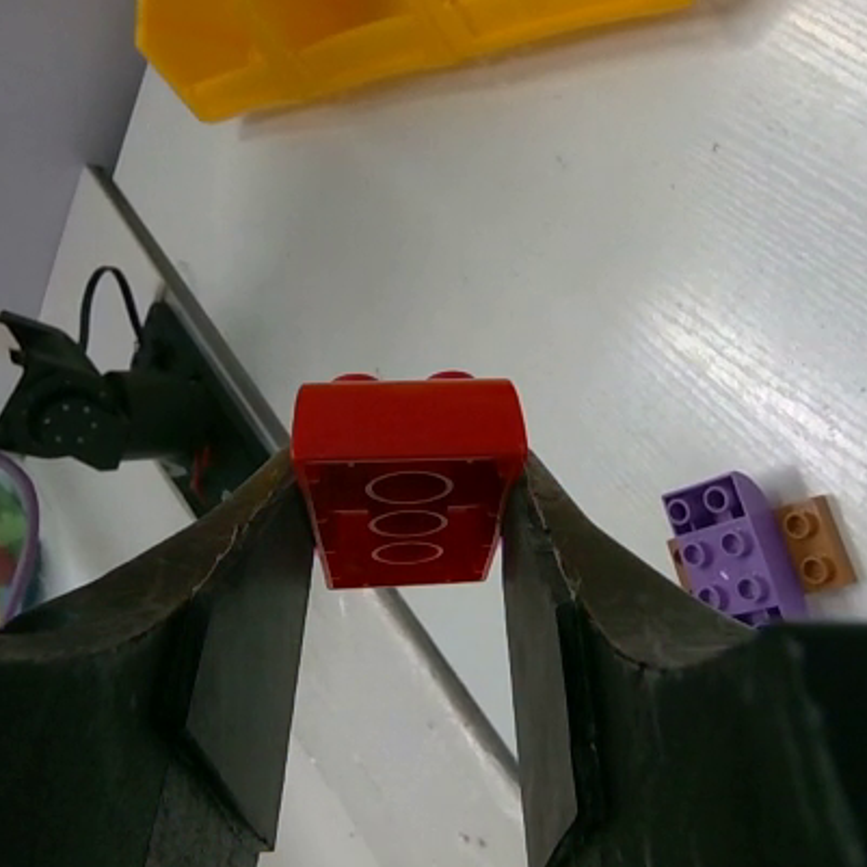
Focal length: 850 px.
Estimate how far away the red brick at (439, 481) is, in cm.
12.7
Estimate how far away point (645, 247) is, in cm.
35.8
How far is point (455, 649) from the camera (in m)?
0.436
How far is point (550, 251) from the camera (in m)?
0.395
